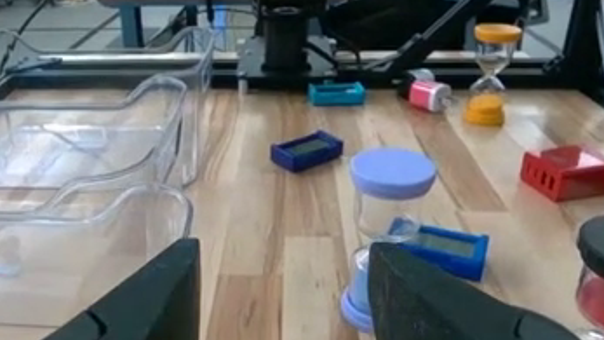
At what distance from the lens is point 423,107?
0.64 meters

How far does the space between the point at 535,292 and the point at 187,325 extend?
0.30 m

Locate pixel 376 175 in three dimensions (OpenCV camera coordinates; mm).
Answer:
(42, 3, 333)

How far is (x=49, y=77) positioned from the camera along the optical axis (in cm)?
65.9

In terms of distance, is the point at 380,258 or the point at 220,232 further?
the point at 220,232

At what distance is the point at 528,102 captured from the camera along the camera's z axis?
63.5cm

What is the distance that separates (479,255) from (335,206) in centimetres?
10.0

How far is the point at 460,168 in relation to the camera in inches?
18.50

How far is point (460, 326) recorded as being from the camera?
75 millimetres

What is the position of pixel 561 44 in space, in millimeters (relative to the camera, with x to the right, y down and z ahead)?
(340, -166, 792)

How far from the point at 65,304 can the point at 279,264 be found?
12.8cm

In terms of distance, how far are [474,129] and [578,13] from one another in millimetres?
281

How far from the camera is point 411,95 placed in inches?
25.78

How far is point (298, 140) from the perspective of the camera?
478 millimetres

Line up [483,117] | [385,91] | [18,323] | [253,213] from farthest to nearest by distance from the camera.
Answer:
[385,91] → [483,117] → [253,213] → [18,323]

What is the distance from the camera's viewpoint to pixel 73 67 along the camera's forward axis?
0.67 m

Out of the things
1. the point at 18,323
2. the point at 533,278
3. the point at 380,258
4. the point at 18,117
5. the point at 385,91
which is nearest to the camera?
the point at 380,258

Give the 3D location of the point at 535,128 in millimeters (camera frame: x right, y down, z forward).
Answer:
(223, -40, 575)

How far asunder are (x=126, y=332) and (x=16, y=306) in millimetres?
279

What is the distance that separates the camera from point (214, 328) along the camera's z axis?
29.5 cm

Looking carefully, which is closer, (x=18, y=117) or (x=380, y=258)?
(x=380, y=258)

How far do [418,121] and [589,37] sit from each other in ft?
0.98

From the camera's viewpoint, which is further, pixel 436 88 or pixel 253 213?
pixel 436 88
